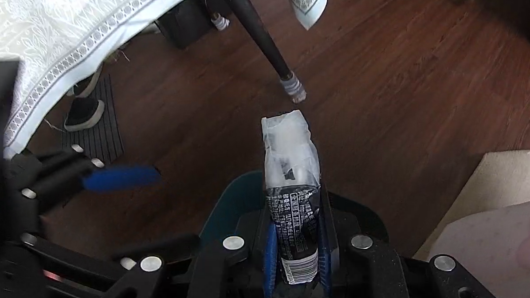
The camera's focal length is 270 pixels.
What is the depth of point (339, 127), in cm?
69.9
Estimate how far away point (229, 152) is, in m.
0.724
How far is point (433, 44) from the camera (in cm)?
79.7
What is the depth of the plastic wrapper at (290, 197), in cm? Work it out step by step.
Actual size: about 1.9 cm
Edge pixels: (266, 199), (320, 196)
Size in pixels = sqrt((320 - 266)^2 + (199 - 196)^2) = 54 px
Depth = focal length * actual size / size in pixels = 270 * 1.9 / 54 = 9.5 cm
